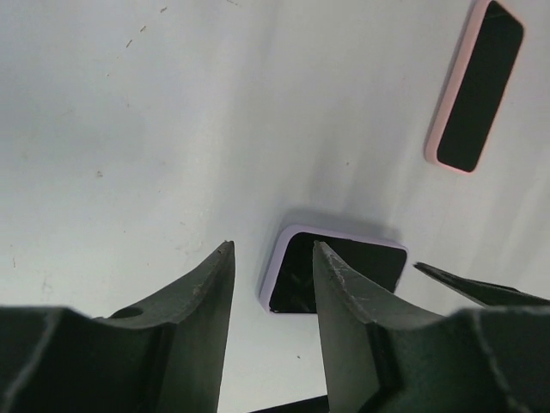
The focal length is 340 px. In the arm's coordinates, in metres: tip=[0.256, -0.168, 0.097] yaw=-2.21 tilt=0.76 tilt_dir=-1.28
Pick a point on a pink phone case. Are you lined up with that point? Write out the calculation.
Pink phone case: at (438, 128)
Spot straight below the gripper: (209, 202)
Offset right in the image ≈ 0.218 m
Offset up in the image ≈ 0.039 m
Image right, in the arm's axes = (cos(yaw), sin(yaw)) = (cos(-2.21), sin(-2.21)) = (-0.597, -0.803)
Image up, in the arm's axes = (-sin(yaw), cos(yaw)) = (0.803, -0.597)
Move = offset right * image right + offset up * image up = 0.218 * (-0.597, -0.803) + 0.039 * (0.803, -0.597) = (-0.099, -0.198) m
Target = tip + move = (0.256, -0.168) + (-0.099, -0.198) = (0.157, -0.366) m
Distance to move = sqrt((-0.099)^2 + (-0.198)^2) = 0.221 m
Lined up (within 0.02 m)? 0.221 >= 0.02, so no
